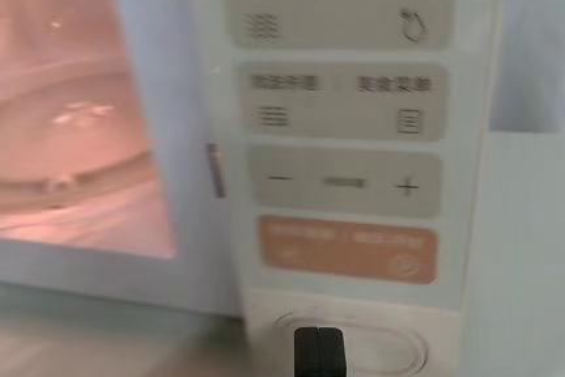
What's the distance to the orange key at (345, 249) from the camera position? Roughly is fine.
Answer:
The depth is 0.17 metres.
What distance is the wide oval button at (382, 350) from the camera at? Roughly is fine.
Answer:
0.19 metres, roughly.
